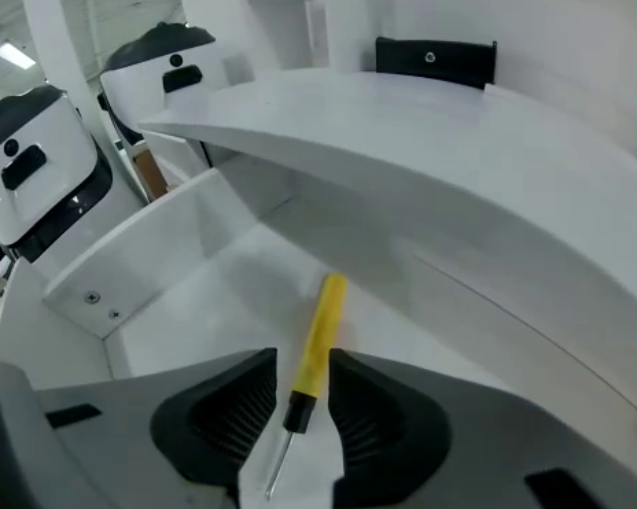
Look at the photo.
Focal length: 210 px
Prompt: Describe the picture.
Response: A gripper with black fingers is in front of a yellow-handled screwdriver in a white compartment, with white and black machines in the background.

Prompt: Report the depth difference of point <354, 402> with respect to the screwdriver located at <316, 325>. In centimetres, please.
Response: roughly -6.9 cm

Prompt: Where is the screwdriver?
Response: The screwdriver is in the white compartment, under the curved white ledge.

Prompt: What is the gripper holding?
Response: Nothing clearly gripped

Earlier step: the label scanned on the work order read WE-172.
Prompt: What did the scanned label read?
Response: The scanned label read WE-172.

